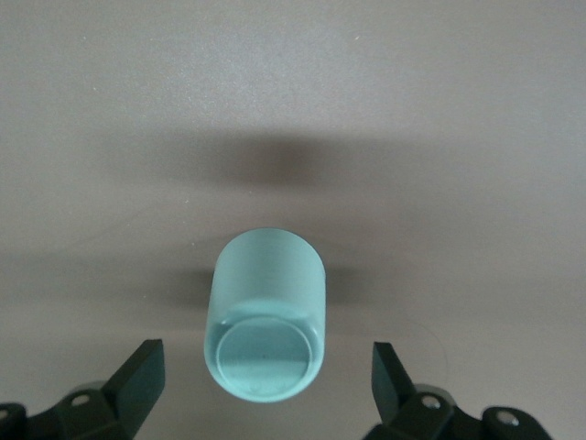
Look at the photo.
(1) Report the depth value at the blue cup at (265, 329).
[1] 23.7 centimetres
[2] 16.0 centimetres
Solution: 2
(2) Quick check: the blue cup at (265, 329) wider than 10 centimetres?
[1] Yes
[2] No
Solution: 2
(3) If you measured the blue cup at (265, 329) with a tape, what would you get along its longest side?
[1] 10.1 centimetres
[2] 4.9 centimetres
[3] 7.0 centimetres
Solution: 1
